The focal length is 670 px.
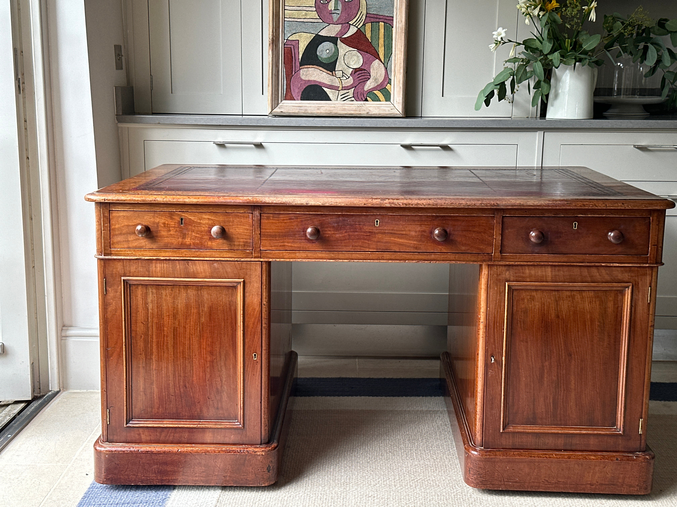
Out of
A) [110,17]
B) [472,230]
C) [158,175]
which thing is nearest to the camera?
[472,230]

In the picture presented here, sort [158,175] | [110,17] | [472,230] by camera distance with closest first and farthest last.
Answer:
[472,230]
[158,175]
[110,17]

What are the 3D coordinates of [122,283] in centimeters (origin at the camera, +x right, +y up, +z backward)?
(-58, -8, -177)

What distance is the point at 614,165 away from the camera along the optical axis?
277 centimetres

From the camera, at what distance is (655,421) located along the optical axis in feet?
7.64

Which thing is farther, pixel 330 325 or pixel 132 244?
pixel 330 325

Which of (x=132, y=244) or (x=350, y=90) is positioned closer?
(x=132, y=244)

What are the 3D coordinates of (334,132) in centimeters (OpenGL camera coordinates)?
(-2, 50, -277)

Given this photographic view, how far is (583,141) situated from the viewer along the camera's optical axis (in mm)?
2758

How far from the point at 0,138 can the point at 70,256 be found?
19.2 inches

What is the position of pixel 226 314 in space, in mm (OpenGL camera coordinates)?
(-302, -163, -1787)

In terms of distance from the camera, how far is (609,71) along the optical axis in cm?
317

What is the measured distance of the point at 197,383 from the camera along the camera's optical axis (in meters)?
1.81

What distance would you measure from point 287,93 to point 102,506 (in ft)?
6.03

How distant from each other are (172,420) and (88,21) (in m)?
1.49

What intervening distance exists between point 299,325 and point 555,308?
145 centimetres

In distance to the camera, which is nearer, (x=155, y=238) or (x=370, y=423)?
(x=155, y=238)

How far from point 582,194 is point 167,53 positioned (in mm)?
1980

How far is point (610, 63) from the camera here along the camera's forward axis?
3.15 m

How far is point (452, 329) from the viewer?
2393 mm

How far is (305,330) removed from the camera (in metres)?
3.00

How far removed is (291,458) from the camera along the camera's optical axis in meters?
2.04

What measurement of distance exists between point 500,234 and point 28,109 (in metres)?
1.69
